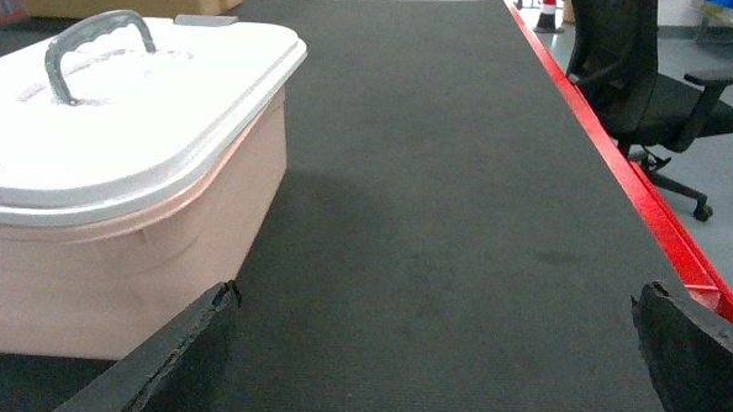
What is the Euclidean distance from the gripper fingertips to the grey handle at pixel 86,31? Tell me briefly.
approx 0.363m
